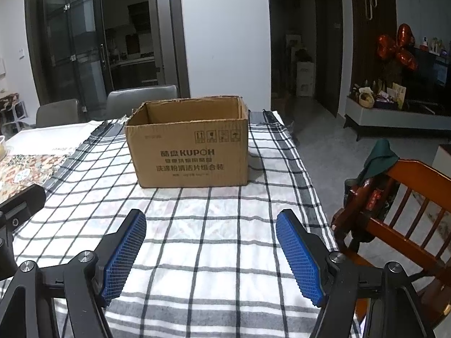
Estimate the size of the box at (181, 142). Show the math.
Actual span ~ 22.9 cm
Endpoints: (128, 145), (247, 140)
Span in the image = sqrt((247 - 128)**2 + (145 - 140)**2) = 119 px
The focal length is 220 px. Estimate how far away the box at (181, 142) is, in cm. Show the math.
Distance from the camera = focal length * actual span / span in the image = 220 * 22.9 / 119 = 42.3 cm
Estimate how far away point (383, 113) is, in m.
1.814
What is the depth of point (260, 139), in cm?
63.4
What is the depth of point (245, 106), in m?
0.439
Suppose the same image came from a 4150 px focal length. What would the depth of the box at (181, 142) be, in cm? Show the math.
Distance from the camera = focal length * actual span / span in the image = 4150 * 22.9 / 119 = 798.6 cm
